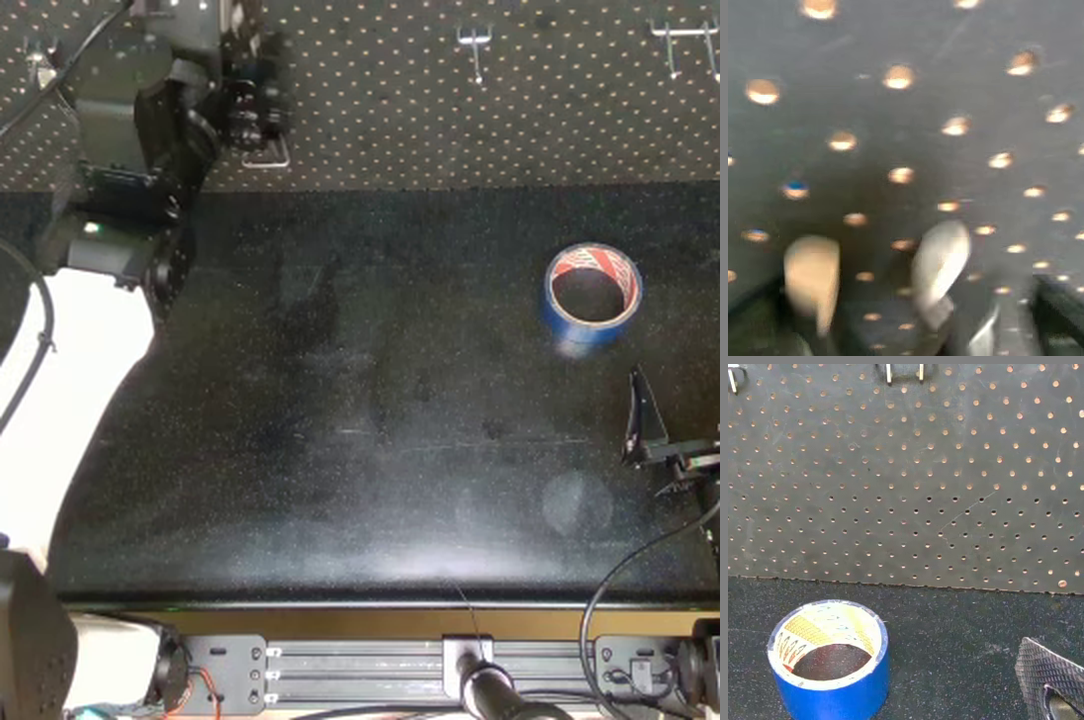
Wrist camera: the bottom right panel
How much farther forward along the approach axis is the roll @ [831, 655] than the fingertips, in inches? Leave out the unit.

5.4

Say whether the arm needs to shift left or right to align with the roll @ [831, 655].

left

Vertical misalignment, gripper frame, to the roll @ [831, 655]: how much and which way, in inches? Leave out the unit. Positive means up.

-6.1

